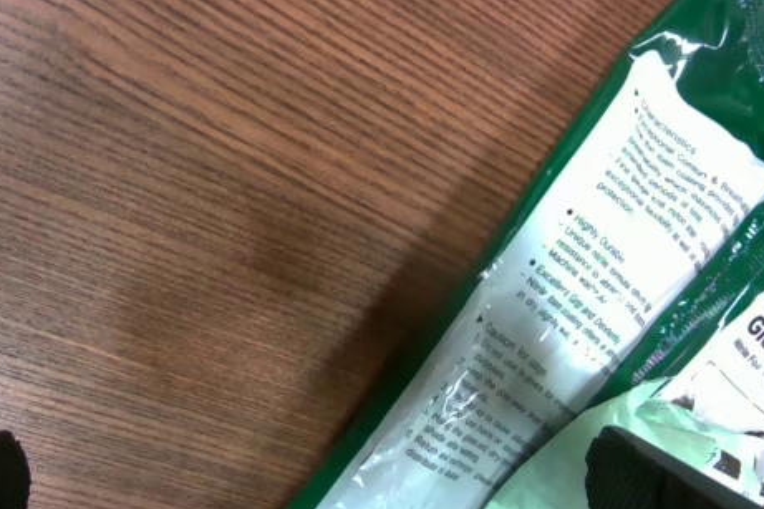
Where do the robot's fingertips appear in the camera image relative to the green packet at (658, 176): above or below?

The robot's fingertips appear below the green packet at (658, 176) in the camera image.

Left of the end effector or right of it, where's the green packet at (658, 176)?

I'd say right.

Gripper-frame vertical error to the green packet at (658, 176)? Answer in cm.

Move the gripper 3.3 centimeters up.

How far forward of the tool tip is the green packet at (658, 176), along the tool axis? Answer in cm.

6.9 centimeters ahead.

